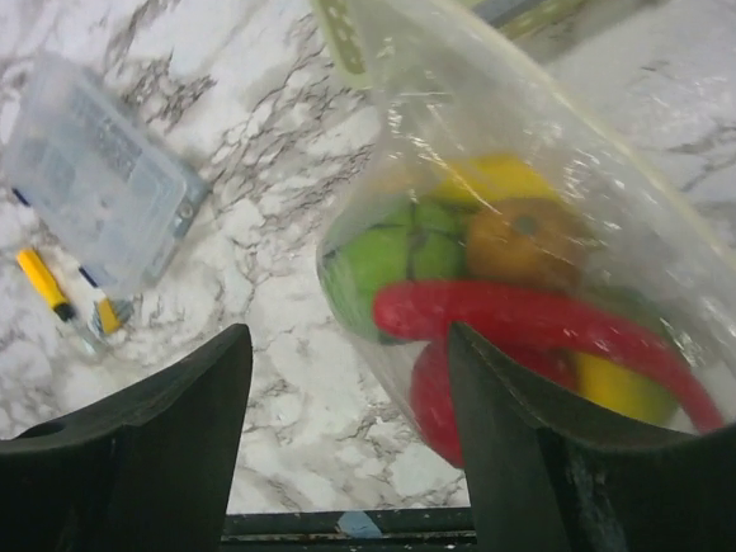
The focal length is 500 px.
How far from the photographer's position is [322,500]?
42.3 centimetres

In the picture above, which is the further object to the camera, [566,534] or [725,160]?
[725,160]

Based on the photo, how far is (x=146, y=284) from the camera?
1.576 ft

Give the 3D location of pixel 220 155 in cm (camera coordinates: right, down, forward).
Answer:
(-12.6, -10.3, 42.2)

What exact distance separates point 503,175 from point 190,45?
1.134 ft

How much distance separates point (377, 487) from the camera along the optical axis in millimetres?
399

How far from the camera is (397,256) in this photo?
21.7cm

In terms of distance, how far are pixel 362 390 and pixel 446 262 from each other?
8.23 inches

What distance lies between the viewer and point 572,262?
0.641 feet

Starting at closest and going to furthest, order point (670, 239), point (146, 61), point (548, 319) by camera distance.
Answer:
point (670, 239)
point (548, 319)
point (146, 61)

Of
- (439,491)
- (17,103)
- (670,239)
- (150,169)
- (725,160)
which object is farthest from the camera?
(17,103)

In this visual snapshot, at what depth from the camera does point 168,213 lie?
419mm

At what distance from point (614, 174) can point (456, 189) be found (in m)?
0.064

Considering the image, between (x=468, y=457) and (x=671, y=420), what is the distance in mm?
143

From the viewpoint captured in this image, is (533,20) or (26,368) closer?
(533,20)

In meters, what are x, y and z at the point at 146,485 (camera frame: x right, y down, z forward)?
(-0.034, 0.033, 0.077)

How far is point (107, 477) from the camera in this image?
0.066m

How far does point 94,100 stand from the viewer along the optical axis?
1.473ft

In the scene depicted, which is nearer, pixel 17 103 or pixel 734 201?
pixel 734 201

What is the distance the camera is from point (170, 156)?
44.5 centimetres

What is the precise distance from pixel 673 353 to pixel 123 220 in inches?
17.66

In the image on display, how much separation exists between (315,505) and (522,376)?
0.381m

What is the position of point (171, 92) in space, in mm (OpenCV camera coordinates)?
(-173, -163, 436)
